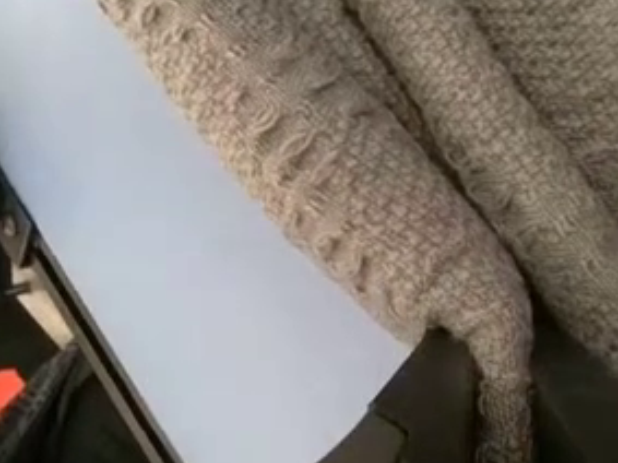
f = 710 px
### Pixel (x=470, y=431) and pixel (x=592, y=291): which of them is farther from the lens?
That would be pixel (x=592, y=291).

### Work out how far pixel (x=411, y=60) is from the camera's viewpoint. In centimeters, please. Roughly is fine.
Its depth is about 11 centimeters.

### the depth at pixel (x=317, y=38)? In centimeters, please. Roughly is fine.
That's 11 centimeters.

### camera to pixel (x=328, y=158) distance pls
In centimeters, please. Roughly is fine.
About 10 centimeters.

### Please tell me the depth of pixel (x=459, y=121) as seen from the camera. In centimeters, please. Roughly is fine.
Estimated at 11 centimeters.

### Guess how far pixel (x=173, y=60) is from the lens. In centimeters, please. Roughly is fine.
11 centimeters, roughly.

